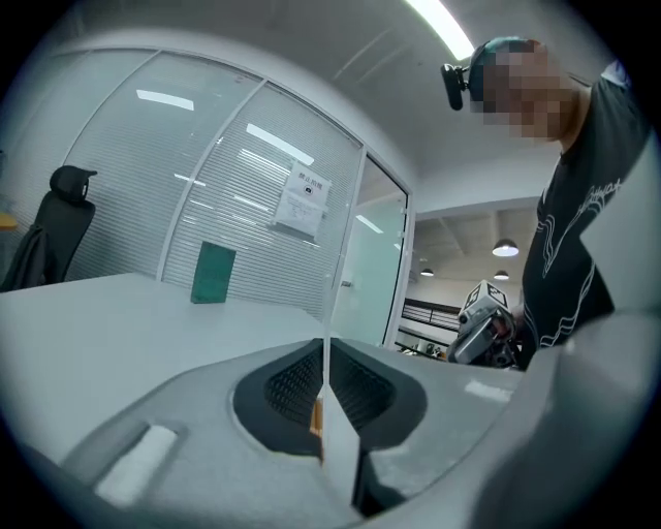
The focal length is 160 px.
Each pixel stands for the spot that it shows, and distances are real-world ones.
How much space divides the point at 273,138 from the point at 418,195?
204.2 cm

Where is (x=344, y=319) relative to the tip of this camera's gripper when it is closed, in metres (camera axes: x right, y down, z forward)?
(0.158, 0.550, 1.475)

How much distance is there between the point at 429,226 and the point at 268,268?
4376 millimetres

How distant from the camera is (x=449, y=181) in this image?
1697 millimetres

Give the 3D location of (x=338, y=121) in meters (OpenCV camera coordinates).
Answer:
(0.091, -1.339, 1.178)

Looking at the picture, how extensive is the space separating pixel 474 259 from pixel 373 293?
4.36 meters

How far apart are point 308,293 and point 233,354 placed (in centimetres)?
78.8

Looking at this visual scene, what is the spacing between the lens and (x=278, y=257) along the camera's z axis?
38.17 inches

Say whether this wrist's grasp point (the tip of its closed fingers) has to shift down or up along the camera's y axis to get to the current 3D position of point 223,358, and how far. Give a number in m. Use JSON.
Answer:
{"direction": "down", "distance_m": 0.159}

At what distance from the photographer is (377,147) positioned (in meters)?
1.53

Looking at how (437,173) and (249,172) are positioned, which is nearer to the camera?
(249,172)

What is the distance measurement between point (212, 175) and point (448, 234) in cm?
500.0

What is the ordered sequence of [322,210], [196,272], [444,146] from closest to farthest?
[196,272]
[322,210]
[444,146]

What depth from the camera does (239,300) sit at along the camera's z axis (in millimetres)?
796

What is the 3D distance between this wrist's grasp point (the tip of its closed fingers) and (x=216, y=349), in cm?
36.6

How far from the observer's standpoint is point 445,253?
4.30m

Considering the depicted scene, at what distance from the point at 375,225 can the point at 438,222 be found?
3.06m

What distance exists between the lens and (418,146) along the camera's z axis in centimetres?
213.9

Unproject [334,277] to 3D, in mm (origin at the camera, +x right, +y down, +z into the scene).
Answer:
(42, 115, 1203)

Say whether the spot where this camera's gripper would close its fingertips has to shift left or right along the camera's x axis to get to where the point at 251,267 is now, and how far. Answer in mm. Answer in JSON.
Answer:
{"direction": "left", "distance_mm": 469}

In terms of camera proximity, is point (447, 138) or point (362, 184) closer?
point (362, 184)

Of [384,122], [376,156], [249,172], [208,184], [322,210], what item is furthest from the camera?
[384,122]

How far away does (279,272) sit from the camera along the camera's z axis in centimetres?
97.3

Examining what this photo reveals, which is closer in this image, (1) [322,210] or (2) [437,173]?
(1) [322,210]

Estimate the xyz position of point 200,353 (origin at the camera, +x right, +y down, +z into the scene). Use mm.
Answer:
(-280, 200, 256)

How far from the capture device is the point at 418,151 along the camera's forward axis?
6.966 ft

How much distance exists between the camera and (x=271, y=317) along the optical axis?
0.67 m
